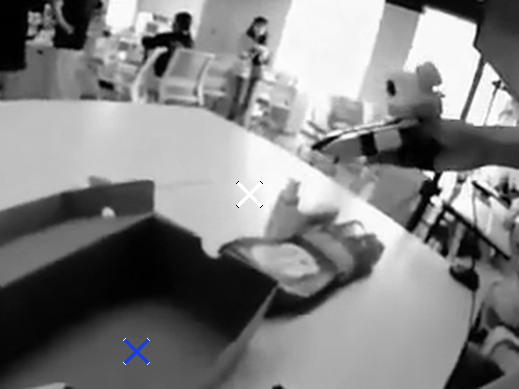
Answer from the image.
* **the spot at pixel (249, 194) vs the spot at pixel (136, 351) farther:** The spot at pixel (249, 194)
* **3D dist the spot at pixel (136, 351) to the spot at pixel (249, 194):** 47.8 cm
